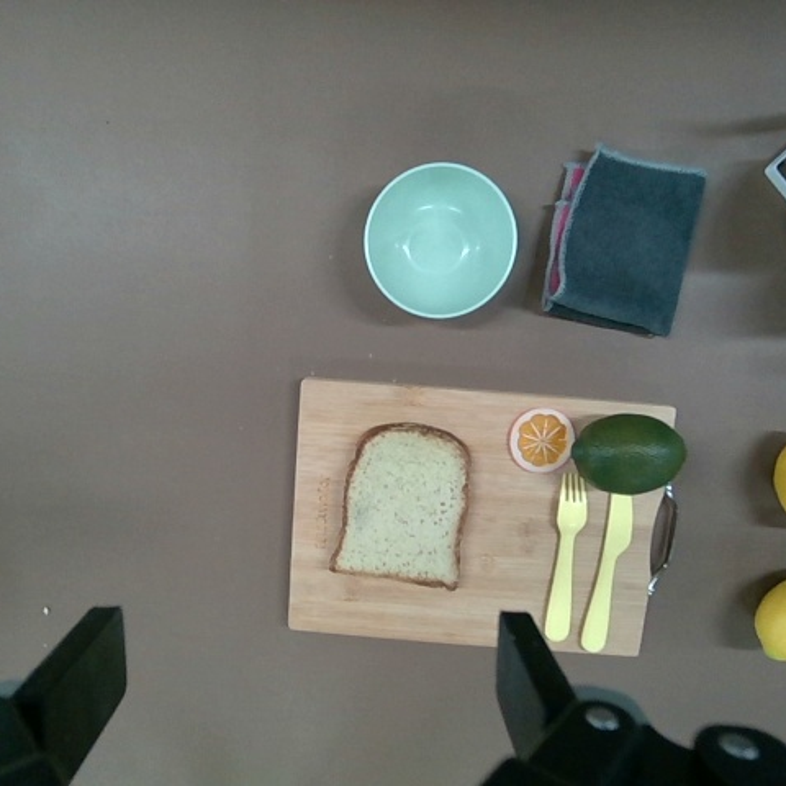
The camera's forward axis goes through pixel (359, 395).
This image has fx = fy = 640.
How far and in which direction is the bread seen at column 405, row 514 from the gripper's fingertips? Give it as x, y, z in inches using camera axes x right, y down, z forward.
(2.0, 1.9, 16.0)

